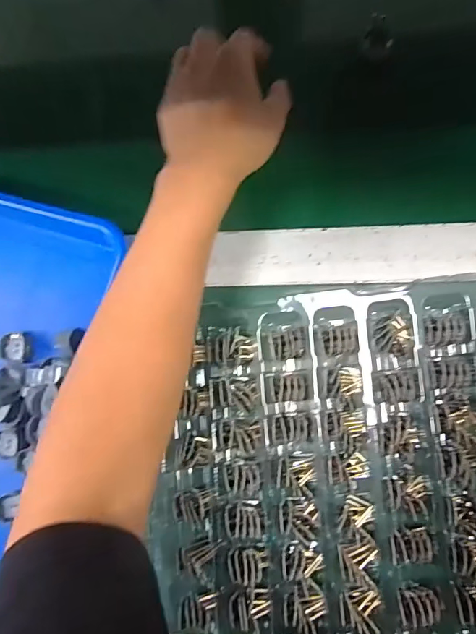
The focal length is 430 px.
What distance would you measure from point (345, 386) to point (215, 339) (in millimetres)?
114

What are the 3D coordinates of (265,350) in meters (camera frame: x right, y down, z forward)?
(0.025, 0.027, 0.353)

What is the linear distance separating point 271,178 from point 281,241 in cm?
26.9

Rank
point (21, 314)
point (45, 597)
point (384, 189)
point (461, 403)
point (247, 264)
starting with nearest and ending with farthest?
point (45, 597)
point (461, 403)
point (247, 264)
point (21, 314)
point (384, 189)

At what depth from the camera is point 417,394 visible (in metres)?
0.305

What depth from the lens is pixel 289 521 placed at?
0.326m

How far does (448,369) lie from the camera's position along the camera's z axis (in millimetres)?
298

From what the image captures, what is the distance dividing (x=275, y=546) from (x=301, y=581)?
32 mm

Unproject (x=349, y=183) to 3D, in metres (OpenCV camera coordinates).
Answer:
(0.159, -0.185, 0.588)

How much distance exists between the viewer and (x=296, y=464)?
33.4 cm

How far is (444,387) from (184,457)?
0.700 feet

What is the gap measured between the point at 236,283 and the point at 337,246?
95mm

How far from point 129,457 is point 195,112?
0.230 meters

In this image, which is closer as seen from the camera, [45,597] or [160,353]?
[45,597]

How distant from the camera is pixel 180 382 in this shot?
316mm

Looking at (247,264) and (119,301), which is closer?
(119,301)

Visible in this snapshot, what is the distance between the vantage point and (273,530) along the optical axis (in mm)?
327

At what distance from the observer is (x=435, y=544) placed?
0.291 meters

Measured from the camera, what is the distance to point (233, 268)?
0.394 m

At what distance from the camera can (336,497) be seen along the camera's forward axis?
1.055ft

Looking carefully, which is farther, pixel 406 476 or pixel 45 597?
pixel 406 476

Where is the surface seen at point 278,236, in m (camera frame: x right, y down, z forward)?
(0.040, -0.071, 0.386)

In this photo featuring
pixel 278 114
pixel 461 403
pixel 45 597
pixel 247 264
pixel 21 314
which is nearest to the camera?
pixel 45 597
